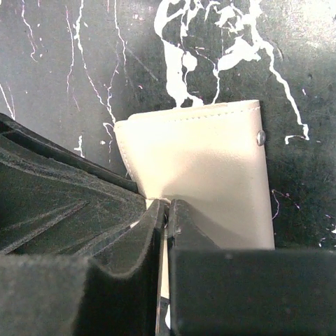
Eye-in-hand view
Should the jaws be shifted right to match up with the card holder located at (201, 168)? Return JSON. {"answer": true}
